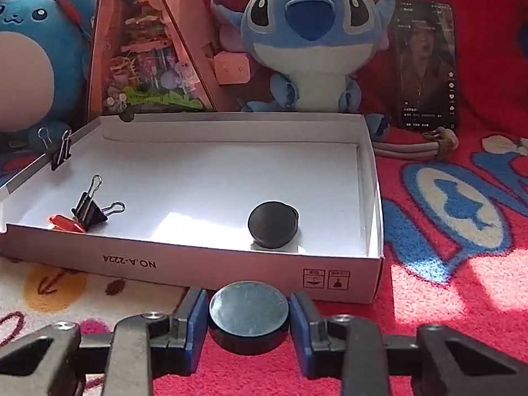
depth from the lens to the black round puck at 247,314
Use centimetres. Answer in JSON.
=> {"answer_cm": 11.9}
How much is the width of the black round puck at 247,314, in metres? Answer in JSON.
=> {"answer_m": 0.023}
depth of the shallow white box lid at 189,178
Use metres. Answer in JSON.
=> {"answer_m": 0.371}
